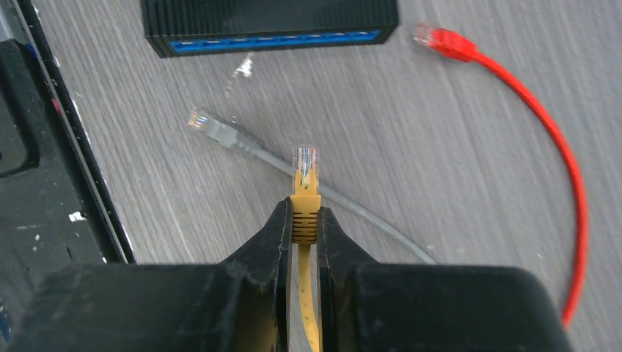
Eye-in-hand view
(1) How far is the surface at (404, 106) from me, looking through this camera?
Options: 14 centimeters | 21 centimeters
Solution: 21 centimeters
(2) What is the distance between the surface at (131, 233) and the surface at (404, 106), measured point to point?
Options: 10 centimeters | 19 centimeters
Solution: 19 centimeters
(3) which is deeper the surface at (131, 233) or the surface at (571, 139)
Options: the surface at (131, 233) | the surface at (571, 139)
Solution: the surface at (571, 139)
